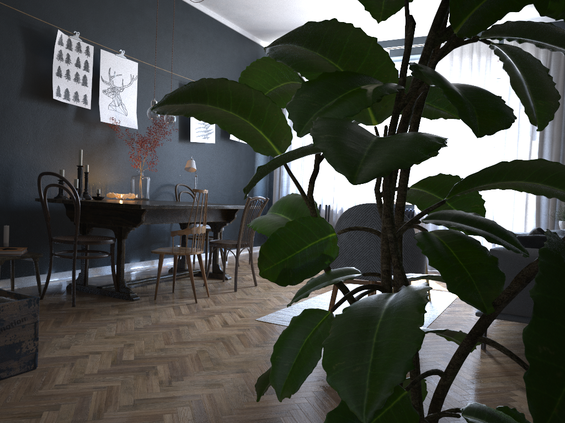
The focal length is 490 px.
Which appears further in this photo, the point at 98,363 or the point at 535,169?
the point at 98,363

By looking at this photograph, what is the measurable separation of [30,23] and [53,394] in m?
3.16

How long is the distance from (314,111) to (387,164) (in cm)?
21

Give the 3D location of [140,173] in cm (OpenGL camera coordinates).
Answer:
(-135, 44, -468)

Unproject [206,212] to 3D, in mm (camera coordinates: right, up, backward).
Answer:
(-591, 54, -3784)

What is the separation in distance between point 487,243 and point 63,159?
4.57 m

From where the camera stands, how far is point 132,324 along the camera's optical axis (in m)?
2.98

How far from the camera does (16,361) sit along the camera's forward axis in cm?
210

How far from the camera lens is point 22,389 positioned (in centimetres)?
196

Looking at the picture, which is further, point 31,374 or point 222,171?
point 222,171

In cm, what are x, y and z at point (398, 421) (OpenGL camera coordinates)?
(14, -25, -61)

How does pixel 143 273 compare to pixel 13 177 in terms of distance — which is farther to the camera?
pixel 143 273

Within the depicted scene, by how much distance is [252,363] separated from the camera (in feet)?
7.86

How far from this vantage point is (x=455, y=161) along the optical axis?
5.85 metres

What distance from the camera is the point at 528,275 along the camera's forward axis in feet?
1.82

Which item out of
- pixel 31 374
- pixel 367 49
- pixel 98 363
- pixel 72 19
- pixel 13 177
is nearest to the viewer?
pixel 367 49

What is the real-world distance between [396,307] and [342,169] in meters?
0.18

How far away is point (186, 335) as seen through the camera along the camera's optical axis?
281cm

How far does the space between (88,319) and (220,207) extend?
4.88 ft

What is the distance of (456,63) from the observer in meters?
5.88

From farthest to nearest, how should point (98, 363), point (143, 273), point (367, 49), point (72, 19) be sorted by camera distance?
point (143, 273) > point (72, 19) > point (98, 363) > point (367, 49)

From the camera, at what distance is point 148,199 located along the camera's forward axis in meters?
4.69

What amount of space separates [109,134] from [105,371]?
298 centimetres
